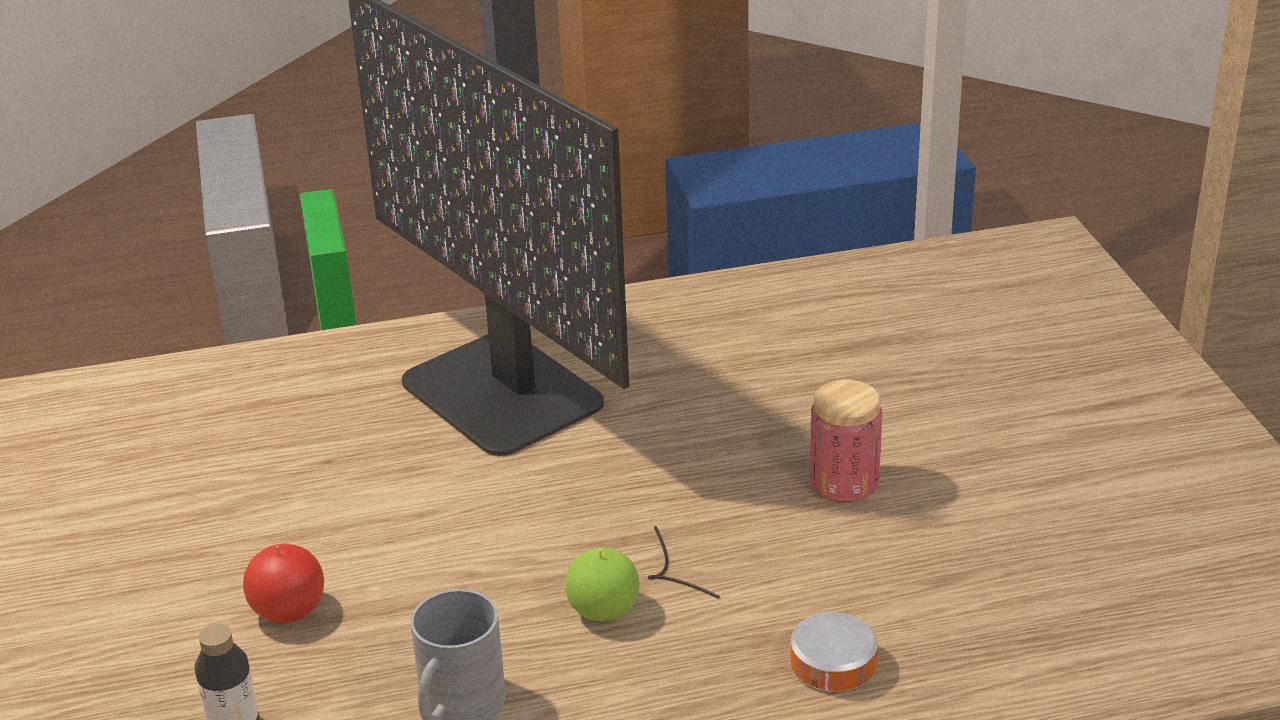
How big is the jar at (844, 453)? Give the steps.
Real size ≈ 13.4 cm
Endpoints: (843, 501), (848, 380)
Size in pixels = √((848 - 843)² + (501 - 380)²) = 121 px
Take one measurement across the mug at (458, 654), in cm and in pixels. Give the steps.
Real size ≈ 8.1 cm
Endpoints: (415, 659), (501, 651)
Size in pixels = √((501 - 415)² + (659 - 651)²) = 86 px
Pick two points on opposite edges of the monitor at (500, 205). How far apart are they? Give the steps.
Real size ≈ 46.1 cm
Endpoints: (481, 55), (531, 443)
Size in pixels = √((531 - 481)² + (443 - 55)²) = 391 px
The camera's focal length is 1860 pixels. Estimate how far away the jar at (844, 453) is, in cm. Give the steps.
Depth = focal length · real size / size in pixels = 1860 · 13.4 / 121 = 206.0 cm
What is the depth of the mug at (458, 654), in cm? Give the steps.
Depth = focal length · real size / size in pixels = 1860 · 8.1 / 86 = 175.2 cm
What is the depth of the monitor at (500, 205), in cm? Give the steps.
Depth = focal length · real size / size in pixels = 1860 · 46.1 / 391 = 219.3 cm
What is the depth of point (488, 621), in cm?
179.8
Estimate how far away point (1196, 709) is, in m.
1.774
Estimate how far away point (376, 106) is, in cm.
222.2
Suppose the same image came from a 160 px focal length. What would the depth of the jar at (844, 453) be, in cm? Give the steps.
Depth = focal length · real size / size in pixels = 160 · 13.4 / 121 = 17.7 cm
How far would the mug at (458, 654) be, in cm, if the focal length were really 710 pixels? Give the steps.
Depth = focal length · real size / size in pixels = 710 · 8.1 / 86 = 66.9 cm
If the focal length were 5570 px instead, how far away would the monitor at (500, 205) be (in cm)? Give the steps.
Depth = focal length · real size / size in pixels = 5570 · 46.1 / 391 = 656.7 cm
